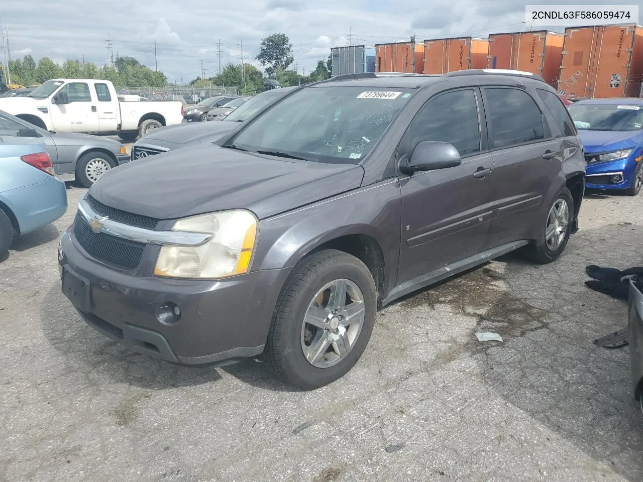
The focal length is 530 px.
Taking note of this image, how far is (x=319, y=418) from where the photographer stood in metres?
2.84

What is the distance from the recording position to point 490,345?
3641 mm

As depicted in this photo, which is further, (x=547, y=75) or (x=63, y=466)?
(x=547, y=75)

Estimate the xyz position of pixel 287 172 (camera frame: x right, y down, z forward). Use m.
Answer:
(-0.20, -0.41, 3.14)

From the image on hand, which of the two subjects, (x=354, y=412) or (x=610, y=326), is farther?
(x=610, y=326)

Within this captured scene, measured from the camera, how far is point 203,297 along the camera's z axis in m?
2.52

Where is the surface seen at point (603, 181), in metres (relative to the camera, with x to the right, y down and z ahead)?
(4.50, -0.96, 8.42)

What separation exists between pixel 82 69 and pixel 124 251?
87899mm

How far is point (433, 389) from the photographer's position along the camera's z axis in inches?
122

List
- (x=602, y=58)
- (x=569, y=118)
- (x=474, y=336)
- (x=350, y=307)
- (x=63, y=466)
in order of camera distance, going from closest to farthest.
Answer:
1. (x=63, y=466)
2. (x=350, y=307)
3. (x=474, y=336)
4. (x=569, y=118)
5. (x=602, y=58)

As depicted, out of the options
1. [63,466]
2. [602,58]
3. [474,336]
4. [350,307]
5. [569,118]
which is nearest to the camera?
[63,466]

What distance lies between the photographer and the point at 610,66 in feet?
62.7

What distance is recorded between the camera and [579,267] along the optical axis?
5164 mm

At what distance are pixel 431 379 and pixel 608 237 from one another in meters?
4.16

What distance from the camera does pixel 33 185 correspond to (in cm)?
534

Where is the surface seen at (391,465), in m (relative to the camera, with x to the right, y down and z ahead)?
(0.33, 1.06, 2.49)

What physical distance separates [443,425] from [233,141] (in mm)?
2609

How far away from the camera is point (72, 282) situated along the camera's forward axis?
3.00 m

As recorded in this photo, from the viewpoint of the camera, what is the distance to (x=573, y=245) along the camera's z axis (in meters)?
5.92

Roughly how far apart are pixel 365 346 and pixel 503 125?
2.24m

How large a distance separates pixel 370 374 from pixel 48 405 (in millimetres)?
1857

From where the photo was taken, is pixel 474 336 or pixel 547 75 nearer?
pixel 474 336

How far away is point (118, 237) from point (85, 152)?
6904mm
